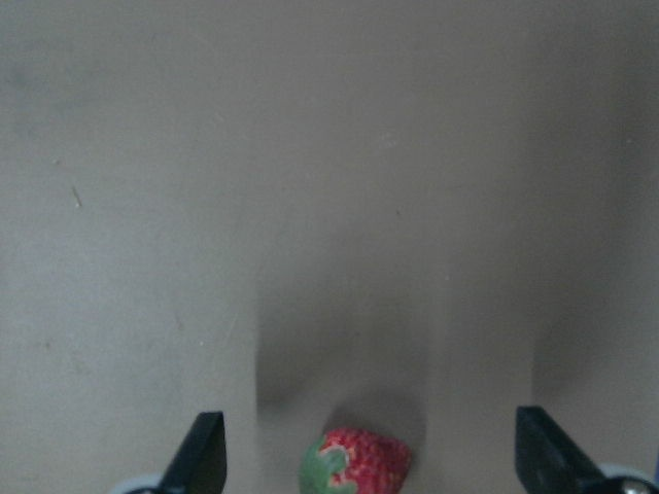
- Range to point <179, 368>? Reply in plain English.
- That's 156 mm.
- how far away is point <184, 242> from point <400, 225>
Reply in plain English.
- They're about 68 mm apart.
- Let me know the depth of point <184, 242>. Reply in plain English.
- I'd say 151 mm.
